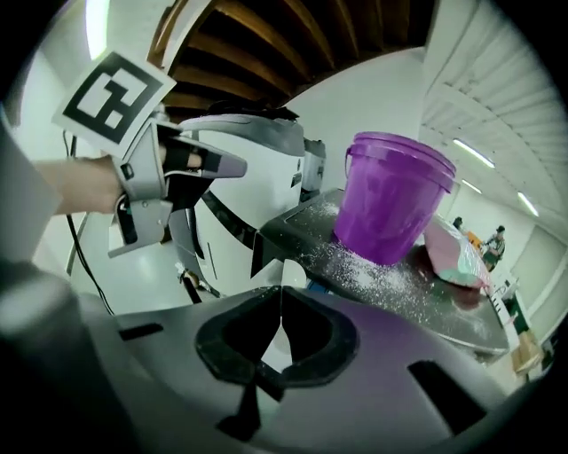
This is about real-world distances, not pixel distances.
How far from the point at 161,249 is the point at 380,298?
5.442 ft

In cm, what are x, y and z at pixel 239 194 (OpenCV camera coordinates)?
(-14.1, -8.8, 40.9)

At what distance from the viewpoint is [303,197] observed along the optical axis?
41.58 inches

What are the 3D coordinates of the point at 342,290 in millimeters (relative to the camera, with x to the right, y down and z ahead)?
(64, 74, 129)

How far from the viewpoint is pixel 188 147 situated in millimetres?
93

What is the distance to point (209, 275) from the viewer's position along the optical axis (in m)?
0.621

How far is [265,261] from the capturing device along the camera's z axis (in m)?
0.213

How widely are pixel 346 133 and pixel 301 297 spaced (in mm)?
1593

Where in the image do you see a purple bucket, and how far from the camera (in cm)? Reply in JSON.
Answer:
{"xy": [394, 199], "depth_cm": 13.3}

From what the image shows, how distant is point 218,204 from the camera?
0.428 meters

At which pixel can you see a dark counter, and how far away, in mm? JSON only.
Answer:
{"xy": [355, 258], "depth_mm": 175}

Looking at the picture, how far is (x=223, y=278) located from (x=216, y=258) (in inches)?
5.18

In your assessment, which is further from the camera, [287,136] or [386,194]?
[287,136]

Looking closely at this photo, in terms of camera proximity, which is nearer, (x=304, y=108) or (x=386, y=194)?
(x=386, y=194)

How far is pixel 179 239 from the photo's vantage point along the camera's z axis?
621mm

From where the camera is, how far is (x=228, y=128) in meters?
0.328

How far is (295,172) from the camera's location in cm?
52.1

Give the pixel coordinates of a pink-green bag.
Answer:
(457, 252)

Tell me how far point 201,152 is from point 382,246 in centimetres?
24.4

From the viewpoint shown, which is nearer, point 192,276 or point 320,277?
point 320,277
